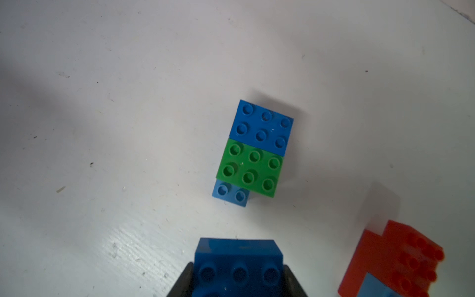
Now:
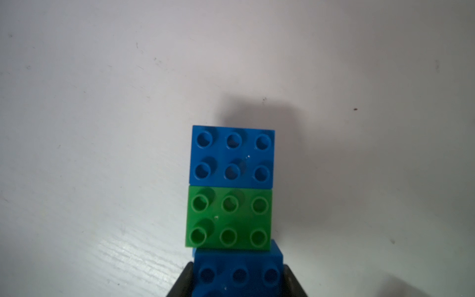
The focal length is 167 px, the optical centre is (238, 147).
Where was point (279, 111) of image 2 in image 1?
[311, 65]
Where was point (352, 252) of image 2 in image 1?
[360, 169]
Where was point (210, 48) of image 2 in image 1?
[267, 18]
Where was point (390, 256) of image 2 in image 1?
[387, 175]
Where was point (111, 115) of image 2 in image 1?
[196, 52]
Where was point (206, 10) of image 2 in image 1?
out of view
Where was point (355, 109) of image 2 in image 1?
[364, 72]
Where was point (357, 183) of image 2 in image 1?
[365, 121]
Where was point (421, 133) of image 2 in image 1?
[410, 94]
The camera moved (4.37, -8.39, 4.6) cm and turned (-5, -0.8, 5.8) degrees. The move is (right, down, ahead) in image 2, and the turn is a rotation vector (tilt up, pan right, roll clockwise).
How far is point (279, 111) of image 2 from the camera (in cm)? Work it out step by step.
Match in image 1: (311, 65)
Lens distortion: small, but non-square pixels can throw off triangulation
Depth by eye ≈ 13.4 cm
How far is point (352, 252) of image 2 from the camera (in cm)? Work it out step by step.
Match in image 1: (360, 169)
Lens distortion: small, but non-square pixels can throw off triangulation
Depth by eye ≈ 13.0 cm
